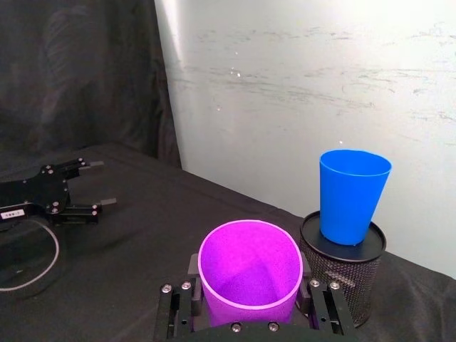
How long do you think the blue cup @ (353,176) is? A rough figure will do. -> I'd say 10 cm.
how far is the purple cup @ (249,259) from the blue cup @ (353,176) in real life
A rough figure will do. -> Around 13 cm.
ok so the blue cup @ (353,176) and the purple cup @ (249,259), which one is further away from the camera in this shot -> It would be the blue cup.
